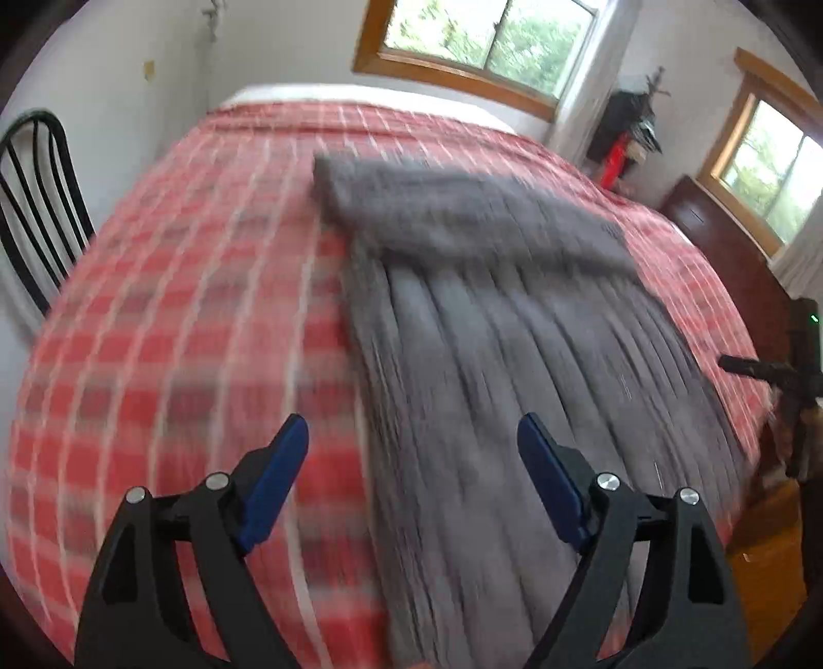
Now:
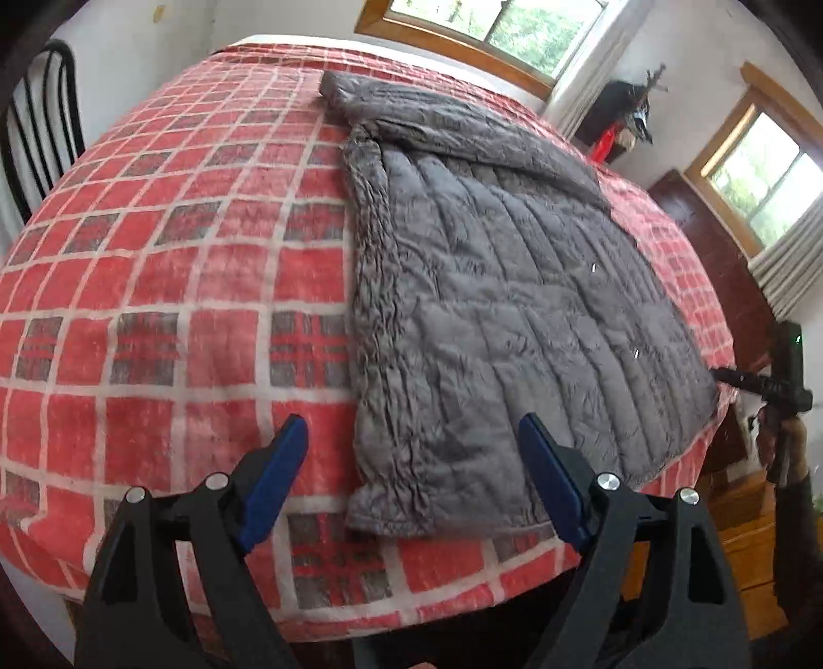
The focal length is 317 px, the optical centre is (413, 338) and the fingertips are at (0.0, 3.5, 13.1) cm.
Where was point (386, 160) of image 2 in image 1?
[394, 291]
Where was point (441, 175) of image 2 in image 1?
[458, 305]
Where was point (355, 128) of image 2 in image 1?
[355, 245]
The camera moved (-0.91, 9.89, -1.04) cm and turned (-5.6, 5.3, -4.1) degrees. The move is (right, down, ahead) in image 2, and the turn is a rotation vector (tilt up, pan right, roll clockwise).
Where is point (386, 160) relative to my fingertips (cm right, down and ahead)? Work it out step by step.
In image 1: (394, 291)
Lens distortion: too large to triangulate
Depth ≈ 24.1 cm
Right of the camera ≈ -2.4 cm
Down from the camera ≈ -15.3 cm
Offset = (right, down, depth) - fingertips = (-2.4, -15.3, 24.1) - (0.0, 3.5, 13.1) = (-2.4, -18.8, 11.0) cm
Between the fingers? no
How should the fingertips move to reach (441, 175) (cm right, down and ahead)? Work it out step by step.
In image 1: (458, 305)
Lens distortion: too large to triangulate
Depth ≈ 25.6 cm
Right of the camera ≈ 2.5 cm
Down from the camera ≈ -14.6 cm
Offset = (right, down, depth) - fingertips = (2.5, -14.6, 25.6) - (0.0, 3.5, 13.1) = (2.5, -18.1, 12.5) cm
Between the fingers? no
